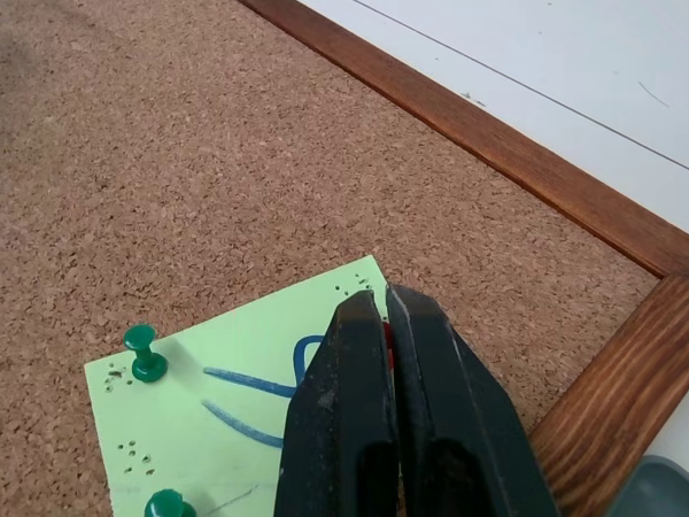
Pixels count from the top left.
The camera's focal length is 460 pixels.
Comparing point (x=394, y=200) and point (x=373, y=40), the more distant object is point (x=373, y=40).
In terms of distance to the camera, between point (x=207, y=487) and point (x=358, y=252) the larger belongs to point (x=358, y=252).
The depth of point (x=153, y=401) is 4.1 inches.
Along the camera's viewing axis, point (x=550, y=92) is 6.6 inches out.
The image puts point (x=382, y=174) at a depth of 5.6 inches.
